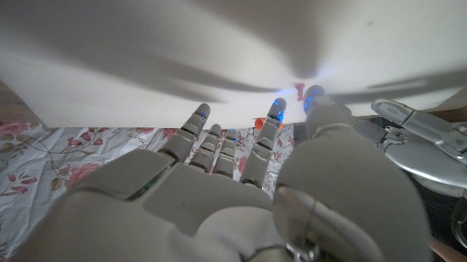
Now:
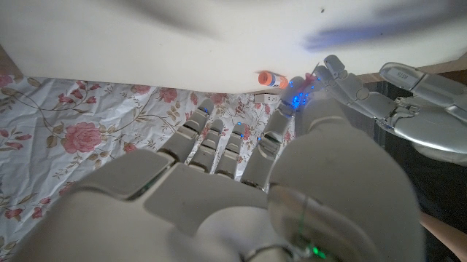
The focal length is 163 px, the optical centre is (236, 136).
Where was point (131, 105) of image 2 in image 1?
[135, 145]
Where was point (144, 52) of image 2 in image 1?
[153, 112]
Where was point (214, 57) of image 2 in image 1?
[215, 112]
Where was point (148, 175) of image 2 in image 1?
on the gripper
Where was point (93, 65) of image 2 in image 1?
[106, 119]
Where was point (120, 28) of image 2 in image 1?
[135, 102]
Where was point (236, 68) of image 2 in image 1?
[236, 116]
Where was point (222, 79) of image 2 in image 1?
[222, 122]
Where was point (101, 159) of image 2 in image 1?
hidden
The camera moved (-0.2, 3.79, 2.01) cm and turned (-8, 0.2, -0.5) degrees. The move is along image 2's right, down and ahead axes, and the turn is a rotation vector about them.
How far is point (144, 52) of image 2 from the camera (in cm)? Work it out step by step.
Match in image 1: (153, 112)
Lens distortion: small, but non-square pixels can throw off triangulation
Depth ≈ 23.2 cm
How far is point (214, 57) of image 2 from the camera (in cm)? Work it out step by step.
Match in image 1: (215, 112)
Lens distortion: small, but non-square pixels can throw off triangulation
Depth ≈ 26.1 cm
